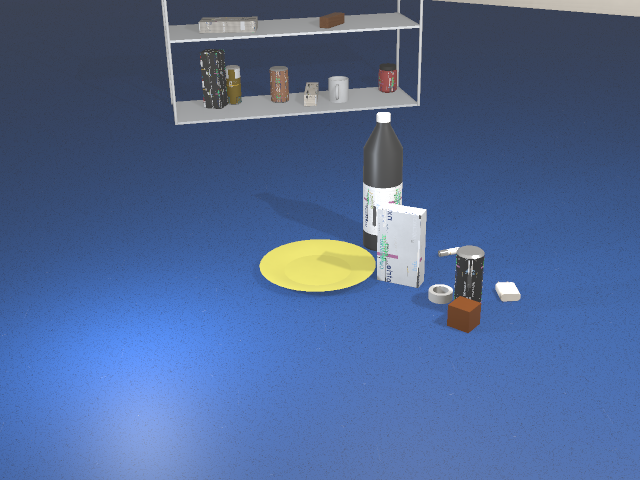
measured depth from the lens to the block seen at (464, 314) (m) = 1.56
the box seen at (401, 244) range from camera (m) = 1.71
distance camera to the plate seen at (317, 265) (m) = 1.83
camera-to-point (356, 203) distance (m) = 2.16
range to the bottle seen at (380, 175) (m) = 1.82
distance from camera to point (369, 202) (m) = 1.86
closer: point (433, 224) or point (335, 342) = point (335, 342)
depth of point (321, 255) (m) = 1.88
